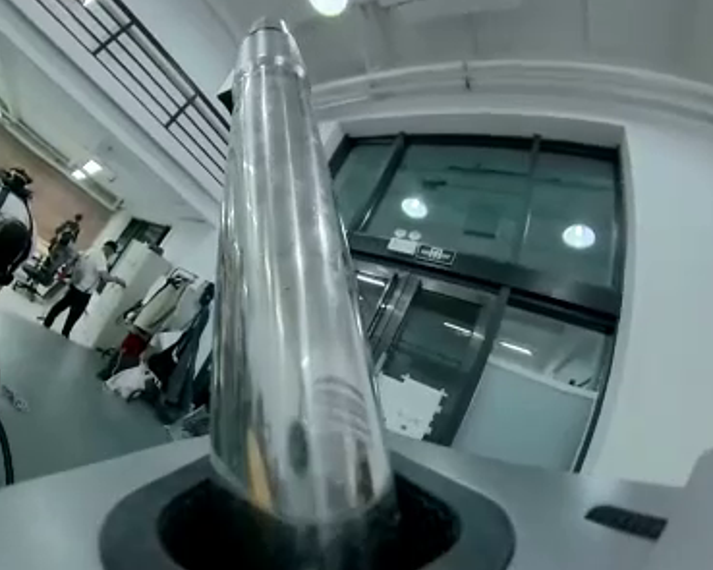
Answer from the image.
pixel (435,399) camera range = 2.29 m
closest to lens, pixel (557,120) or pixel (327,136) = Pixel (557,120)
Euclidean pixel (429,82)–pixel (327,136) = 1.63 m
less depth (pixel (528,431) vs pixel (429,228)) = Pixel (528,431)
